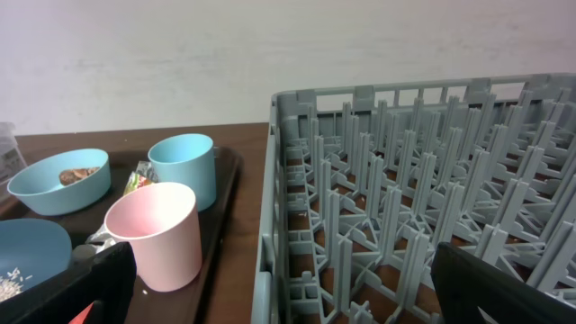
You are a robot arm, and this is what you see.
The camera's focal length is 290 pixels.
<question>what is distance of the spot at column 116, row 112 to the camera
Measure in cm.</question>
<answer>Around 63.1cm.</answer>
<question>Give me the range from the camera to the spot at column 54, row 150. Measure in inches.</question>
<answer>It's 22.7in away.</answer>
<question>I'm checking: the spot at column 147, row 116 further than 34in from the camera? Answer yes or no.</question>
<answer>No.</answer>
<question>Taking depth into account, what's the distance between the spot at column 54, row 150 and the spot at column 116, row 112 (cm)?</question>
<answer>My estimate is 13.7cm.</answer>
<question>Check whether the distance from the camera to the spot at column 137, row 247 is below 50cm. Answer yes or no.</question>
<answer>Yes.</answer>
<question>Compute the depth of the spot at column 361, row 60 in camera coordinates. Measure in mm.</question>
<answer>Depth: 556mm.</answer>
